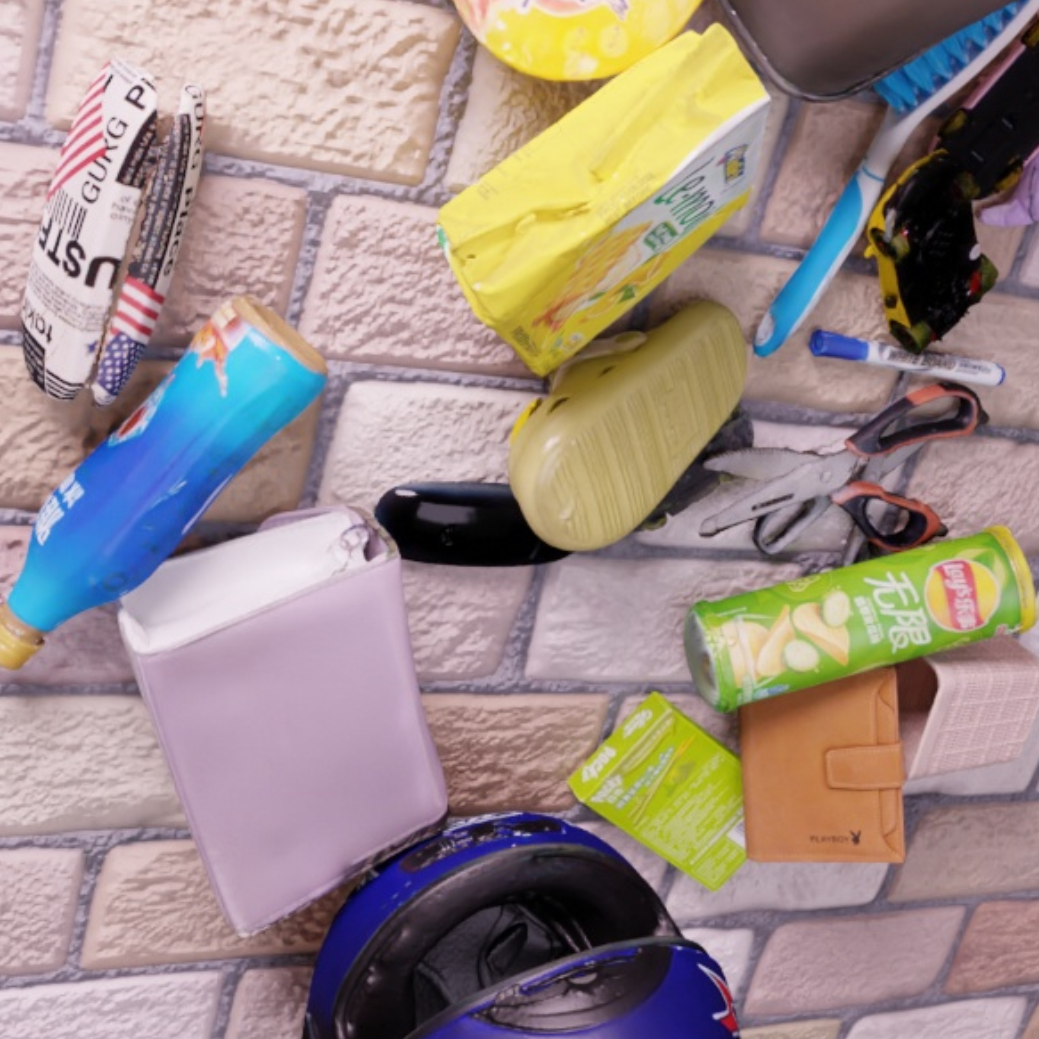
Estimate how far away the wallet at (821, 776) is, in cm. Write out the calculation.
Opposite edges: (821, 683), (821, 862)
True size across the line of sight ≈ 11.7 cm
Size in the image = 862 - 683 = 179 px
Focal length ≈ 1640 px
Distance = focal length × true size / size in the image = 1640 × 11.7 / 179 = 107.2 cm
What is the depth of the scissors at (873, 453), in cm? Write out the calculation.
Opposite edges: (779, 554), (966, 387)
True size across the line of sight ≈ 16.3 cm
Size in the image = √((966 - 779)² + (554 - 387)²) = 251 px
Distance = focal length × true size / size in the image = 1640 × 16.3 / 251 = 106.5 cm
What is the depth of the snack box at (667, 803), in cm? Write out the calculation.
Opposite edges: (601, 743), (745, 860)
True size across the line of sight ≈ 12.4 cm
Size in the image = √((745 - 601)² + (860 - 743)²) = 186 px
Distance = focal length × true size / size in the image = 1640 × 12.4 / 186 = 109.3 cm
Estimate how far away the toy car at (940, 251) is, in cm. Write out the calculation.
Opposite edges: (909, 168), (954, 327)
True size across the line of sight ≈ 9.7 cm
Size in the image = √((954 - 909)² + (327 - 168)²) = 165 px
Distance = focal length × true size / size in the image = 1640 × 9.7 / 165 = 96.4 cm
